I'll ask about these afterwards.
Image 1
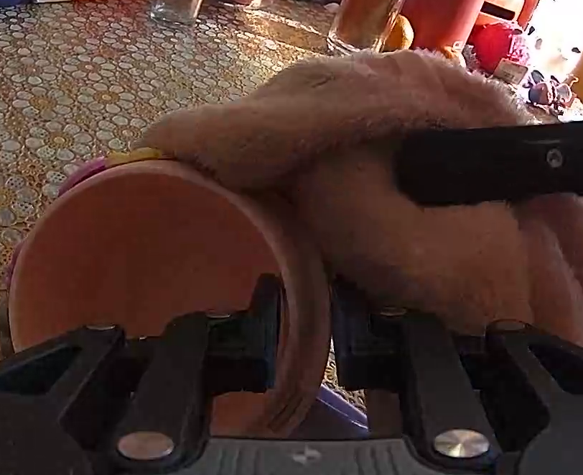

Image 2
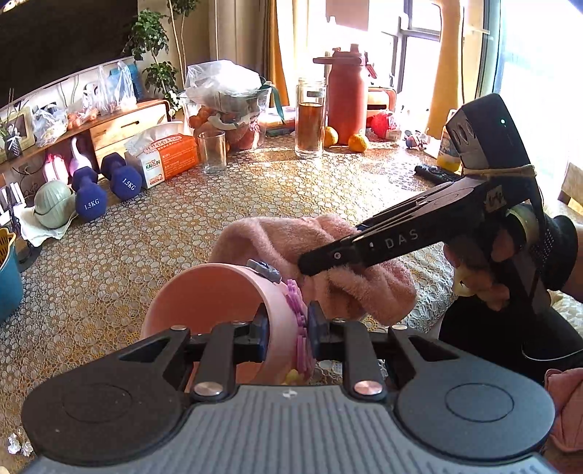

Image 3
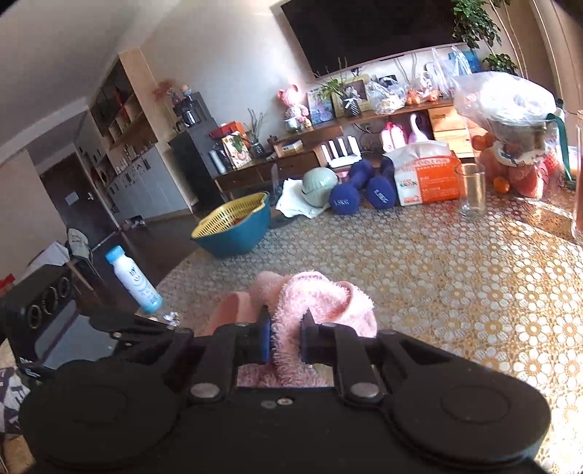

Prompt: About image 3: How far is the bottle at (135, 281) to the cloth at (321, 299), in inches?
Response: 18.7

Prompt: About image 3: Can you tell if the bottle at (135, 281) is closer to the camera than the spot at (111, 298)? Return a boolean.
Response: True

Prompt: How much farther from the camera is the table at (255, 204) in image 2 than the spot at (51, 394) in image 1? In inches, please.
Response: 13.5

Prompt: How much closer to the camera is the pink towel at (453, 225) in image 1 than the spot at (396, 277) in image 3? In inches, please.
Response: 8.2

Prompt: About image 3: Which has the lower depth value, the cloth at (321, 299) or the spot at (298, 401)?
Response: spot at (298, 401)

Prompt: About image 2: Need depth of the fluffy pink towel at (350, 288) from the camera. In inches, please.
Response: 7.2

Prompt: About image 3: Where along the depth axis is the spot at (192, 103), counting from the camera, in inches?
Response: 90.7

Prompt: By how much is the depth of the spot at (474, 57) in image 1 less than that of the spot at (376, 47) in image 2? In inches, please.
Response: 49.1

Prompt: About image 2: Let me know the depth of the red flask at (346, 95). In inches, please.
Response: 21.9

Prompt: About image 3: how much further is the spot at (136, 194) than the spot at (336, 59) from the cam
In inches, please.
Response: 84.1

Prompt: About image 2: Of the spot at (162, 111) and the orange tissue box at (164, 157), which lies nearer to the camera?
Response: orange tissue box at (164, 157)

